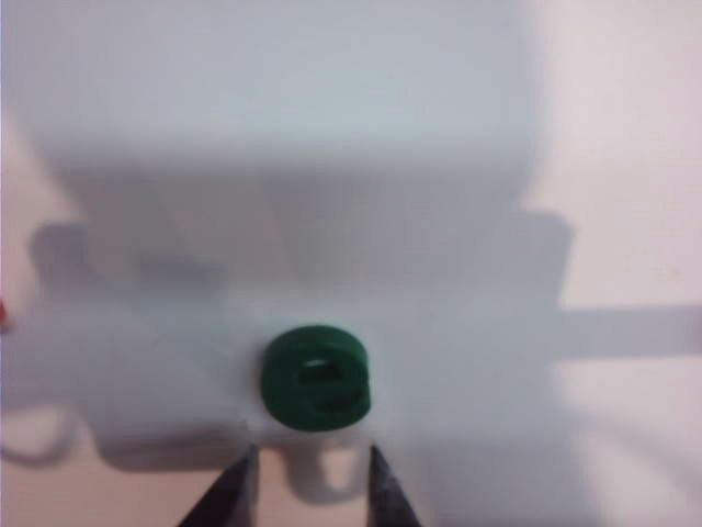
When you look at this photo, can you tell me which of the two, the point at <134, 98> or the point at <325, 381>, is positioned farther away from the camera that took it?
The point at <325, 381>
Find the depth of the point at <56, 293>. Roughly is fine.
About 92 mm
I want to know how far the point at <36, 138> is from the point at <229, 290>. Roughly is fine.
About 39 mm
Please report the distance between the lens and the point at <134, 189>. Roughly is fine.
About 84 mm
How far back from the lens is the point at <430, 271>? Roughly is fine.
About 95 mm
